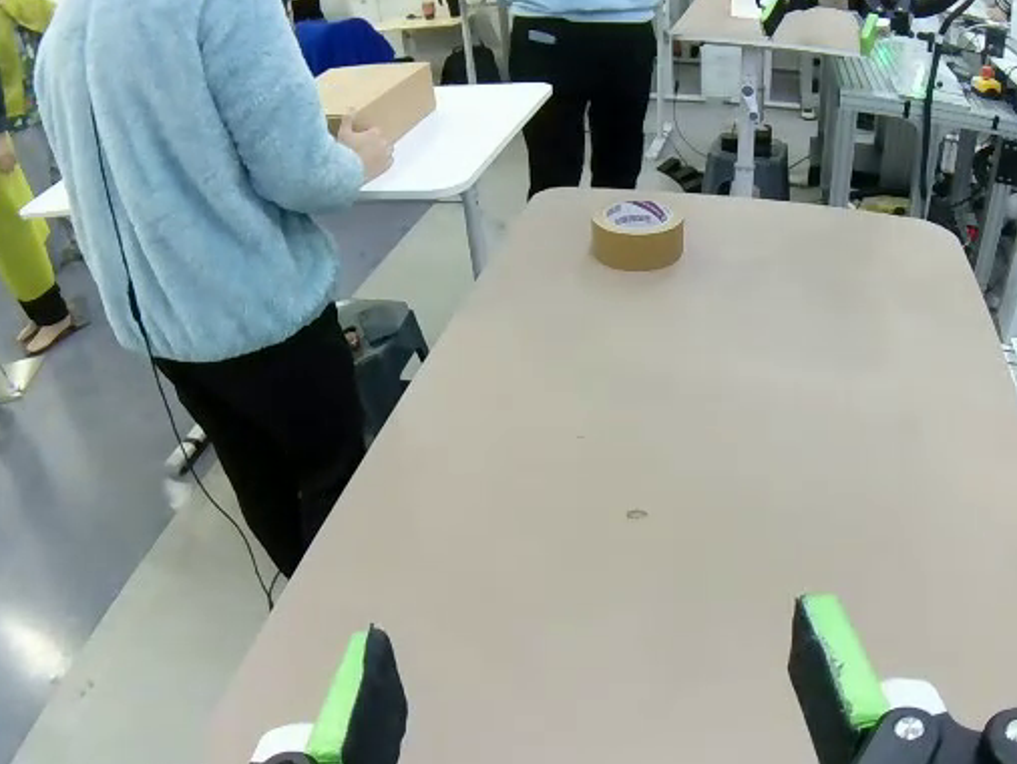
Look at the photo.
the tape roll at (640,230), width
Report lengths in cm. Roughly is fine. 10 centimetres
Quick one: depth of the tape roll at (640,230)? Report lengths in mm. 791 millimetres
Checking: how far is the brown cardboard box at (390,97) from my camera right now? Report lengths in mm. 1223 millimetres
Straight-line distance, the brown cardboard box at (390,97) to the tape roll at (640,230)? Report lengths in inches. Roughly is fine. 27 inches
